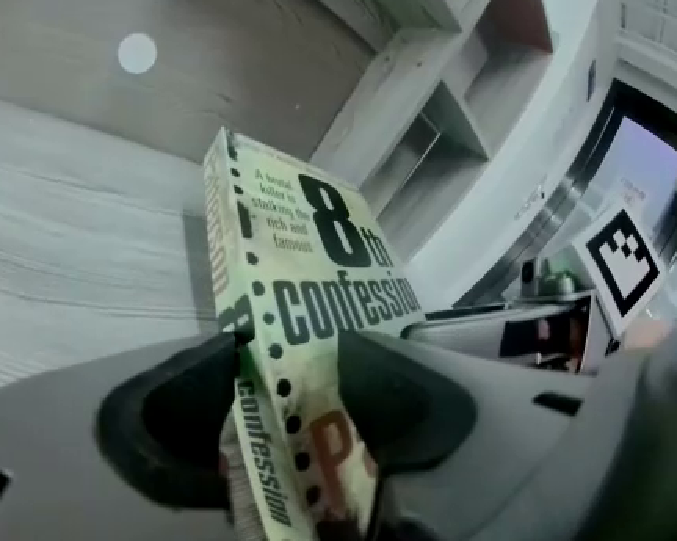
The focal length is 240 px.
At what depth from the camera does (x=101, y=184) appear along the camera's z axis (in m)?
0.14

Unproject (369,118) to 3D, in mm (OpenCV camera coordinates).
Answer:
(49, -200, 279)

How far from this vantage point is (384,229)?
553mm

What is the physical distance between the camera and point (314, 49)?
0.758ft

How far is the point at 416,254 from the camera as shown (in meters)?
0.51

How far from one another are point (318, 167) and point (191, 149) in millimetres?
196

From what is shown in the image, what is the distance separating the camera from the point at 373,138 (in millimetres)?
276

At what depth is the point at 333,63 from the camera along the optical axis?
0.26 meters

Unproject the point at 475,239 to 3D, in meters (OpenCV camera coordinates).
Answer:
(0.747, -0.145, 1.244)

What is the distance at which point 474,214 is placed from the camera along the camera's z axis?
91.9cm

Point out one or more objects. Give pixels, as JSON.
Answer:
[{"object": "book", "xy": [300, 243]}]

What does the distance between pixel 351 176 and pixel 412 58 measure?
0.578ft

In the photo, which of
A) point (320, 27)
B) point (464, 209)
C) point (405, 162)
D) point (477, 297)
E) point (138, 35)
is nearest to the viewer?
point (138, 35)

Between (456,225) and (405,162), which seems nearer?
(405,162)

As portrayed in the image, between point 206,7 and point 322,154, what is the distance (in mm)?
260

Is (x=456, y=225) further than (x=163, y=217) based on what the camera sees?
Yes

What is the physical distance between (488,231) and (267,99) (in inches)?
54.85

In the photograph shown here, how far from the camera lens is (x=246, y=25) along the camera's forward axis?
0.17 metres
